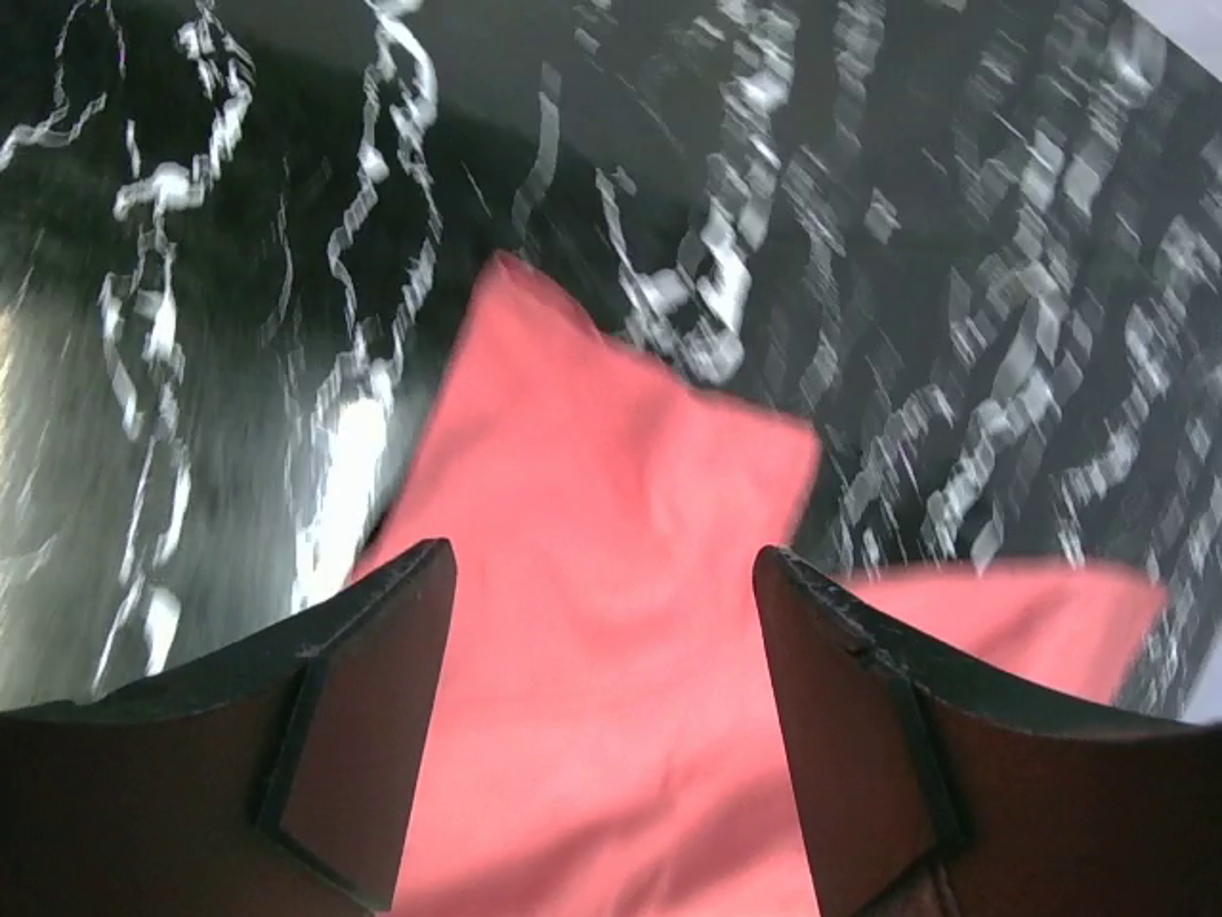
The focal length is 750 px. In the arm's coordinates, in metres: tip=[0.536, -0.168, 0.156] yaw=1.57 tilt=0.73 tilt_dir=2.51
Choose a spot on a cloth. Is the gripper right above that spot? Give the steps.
Cloth: pixel (604, 774)
Going straight down, the gripper lands at: (426, 414)
Offset right in the picture: about 0.070 m
Offset up in the picture: about -0.176 m
Picture right, in the arm's axes = (cos(yaw), sin(yaw)) = (cos(1.57), sin(1.57)) = (0.001, 1.000)
Picture up, in the arm's axes = (-sin(yaw), cos(yaw)) = (-1.000, 0.001)
Move = offset right * picture right + offset up * picture up = 0.070 * (0.001, 1.000) + (-0.176) * (-1.000, 0.001) = (0.176, 0.070) m
Goal = tip + move = (0.536, -0.168) + (0.176, 0.070) = (0.712, -0.098) m
Distance to move = sqrt(0.176^2 + 0.070^2) = 0.189 m
Lined up (within 0.02 m)? 0.189 >= 0.02, so no
